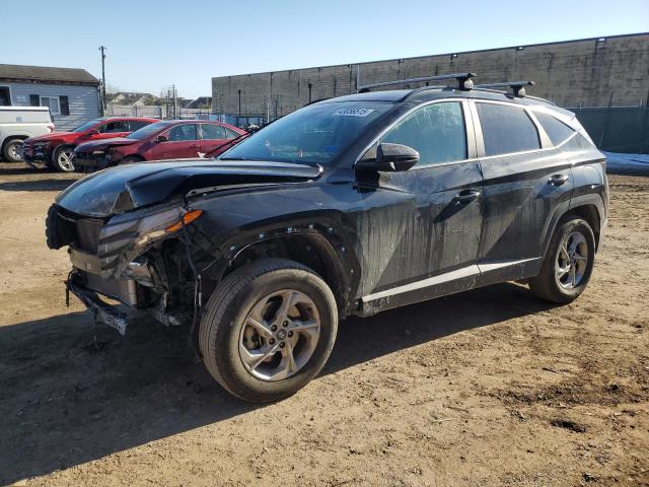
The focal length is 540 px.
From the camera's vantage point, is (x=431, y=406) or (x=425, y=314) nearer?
(x=431, y=406)

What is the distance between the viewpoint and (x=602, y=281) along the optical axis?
5.96m

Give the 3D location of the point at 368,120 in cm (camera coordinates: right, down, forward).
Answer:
(32, -90, 390)

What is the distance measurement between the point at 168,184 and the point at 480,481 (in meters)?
2.27

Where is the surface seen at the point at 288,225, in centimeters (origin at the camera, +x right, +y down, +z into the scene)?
(-22, -11, 323)

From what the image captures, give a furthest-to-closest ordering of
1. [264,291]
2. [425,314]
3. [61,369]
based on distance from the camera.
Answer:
[425,314]
[61,369]
[264,291]

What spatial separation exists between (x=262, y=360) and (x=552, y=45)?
39073mm

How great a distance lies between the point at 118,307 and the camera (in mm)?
3408

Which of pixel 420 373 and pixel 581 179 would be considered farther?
pixel 581 179

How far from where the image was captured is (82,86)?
33.0 meters

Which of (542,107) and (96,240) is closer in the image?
(96,240)

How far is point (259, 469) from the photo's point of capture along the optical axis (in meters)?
2.72

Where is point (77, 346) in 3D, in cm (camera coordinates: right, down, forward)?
(-188, 78, 408)

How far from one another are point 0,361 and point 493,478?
11.0ft

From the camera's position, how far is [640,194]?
514 inches

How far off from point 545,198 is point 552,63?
119 ft

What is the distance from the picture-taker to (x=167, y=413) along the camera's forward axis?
3.21 metres

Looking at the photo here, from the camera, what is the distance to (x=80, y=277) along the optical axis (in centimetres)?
384

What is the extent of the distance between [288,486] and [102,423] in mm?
1221

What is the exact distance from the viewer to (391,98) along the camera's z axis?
13.7ft

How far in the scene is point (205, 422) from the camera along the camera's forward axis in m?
3.13

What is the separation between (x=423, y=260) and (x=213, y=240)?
1.62 m

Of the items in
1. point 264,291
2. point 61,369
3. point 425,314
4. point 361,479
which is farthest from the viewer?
point 425,314
